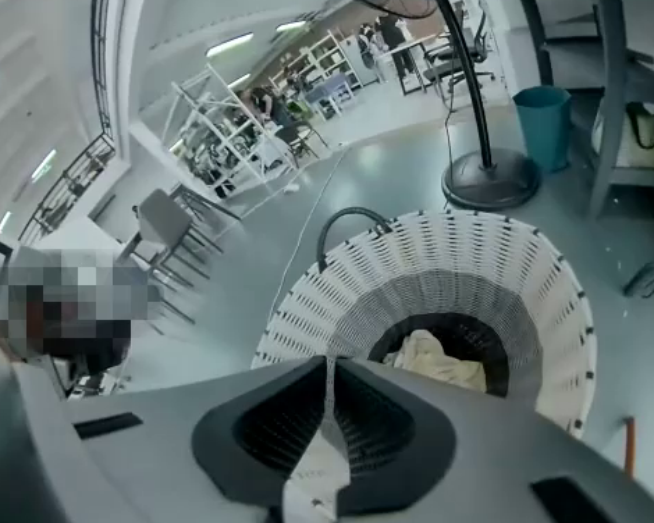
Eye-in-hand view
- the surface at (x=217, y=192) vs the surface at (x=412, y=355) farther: The surface at (x=217, y=192)
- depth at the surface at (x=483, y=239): 0.26 meters
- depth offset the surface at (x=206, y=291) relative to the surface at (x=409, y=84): -1.16 meters
